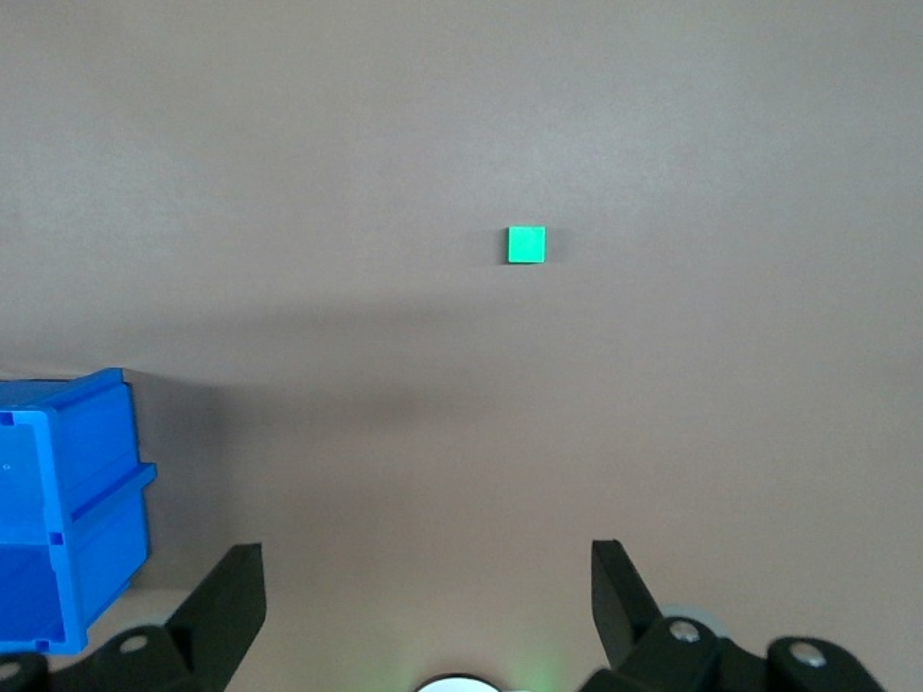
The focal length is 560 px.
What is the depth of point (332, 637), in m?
0.689
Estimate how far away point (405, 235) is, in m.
0.584
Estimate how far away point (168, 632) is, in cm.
11.1
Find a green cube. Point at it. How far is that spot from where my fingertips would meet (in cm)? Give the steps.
Where the fingertips would meet: at (428, 551), depth ≈ 16.4 cm
Green cube: at (527, 238), depth ≈ 55.7 cm
Ahead = object depth - fingertip depth = 55.7 - 16.4 = 39.3 cm
Right of the fingertips ≈ 7.3 cm
Down from the fingertips ≈ -16.9 cm
Total distance = sqrt(ahead^2 + right^2 + down^2) = sqrt(39.3^2 + 7.3^2 + (-16.9)^2) = 43.4 cm
